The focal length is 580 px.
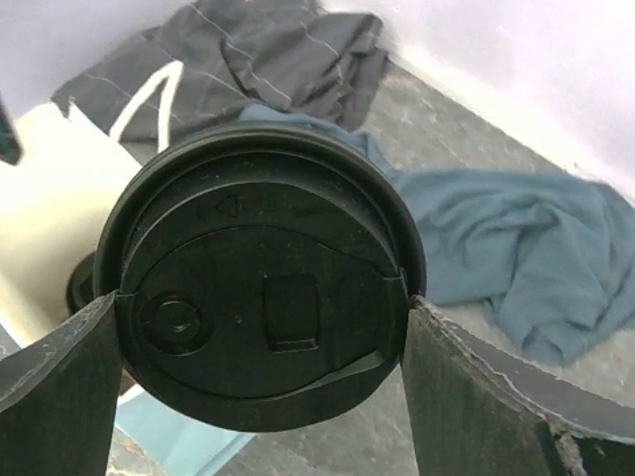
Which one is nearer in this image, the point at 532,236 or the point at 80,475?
the point at 80,475

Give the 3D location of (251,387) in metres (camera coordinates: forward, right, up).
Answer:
(0.149, -0.017, -0.039)

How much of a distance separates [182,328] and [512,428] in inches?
3.35

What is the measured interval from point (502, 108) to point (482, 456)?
0.716 m

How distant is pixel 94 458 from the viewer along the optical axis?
114mm

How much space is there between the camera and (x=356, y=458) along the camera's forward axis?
0.524 meters

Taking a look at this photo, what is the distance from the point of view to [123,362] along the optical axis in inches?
5.52

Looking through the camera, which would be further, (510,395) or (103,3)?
(103,3)

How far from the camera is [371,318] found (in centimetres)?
14.5

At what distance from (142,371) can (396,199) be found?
0.078m

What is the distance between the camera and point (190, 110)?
29.74 inches

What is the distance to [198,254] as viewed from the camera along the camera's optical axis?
0.136 metres

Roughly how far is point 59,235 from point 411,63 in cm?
55.0

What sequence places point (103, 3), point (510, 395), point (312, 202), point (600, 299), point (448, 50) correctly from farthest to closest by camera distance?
point (103, 3), point (448, 50), point (600, 299), point (312, 202), point (510, 395)

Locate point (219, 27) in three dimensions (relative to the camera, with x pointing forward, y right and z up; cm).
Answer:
(80.7, -14.0, 29.8)

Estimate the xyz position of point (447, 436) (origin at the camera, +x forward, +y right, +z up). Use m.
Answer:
(0.111, 0.024, -0.038)

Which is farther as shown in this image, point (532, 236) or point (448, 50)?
point (448, 50)

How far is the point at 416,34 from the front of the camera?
79.9 centimetres

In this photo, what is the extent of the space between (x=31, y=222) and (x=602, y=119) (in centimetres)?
59.2

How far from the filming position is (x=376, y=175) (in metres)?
0.145

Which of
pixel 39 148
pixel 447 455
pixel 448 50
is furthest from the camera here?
pixel 448 50

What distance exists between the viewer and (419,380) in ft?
0.429

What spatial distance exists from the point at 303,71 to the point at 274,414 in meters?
0.653
